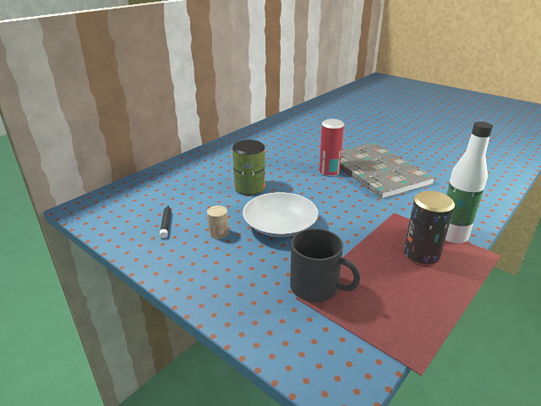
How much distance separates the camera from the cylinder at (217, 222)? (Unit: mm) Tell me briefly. Looks like 814 mm.
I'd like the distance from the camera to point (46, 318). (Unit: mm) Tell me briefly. Close to 1633 mm.
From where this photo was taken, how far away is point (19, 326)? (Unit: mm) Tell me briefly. About 1601 mm from the camera.
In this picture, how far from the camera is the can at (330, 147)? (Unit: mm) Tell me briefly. Approximately 1008 mm.
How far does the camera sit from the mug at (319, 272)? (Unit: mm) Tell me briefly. Around 653 mm.
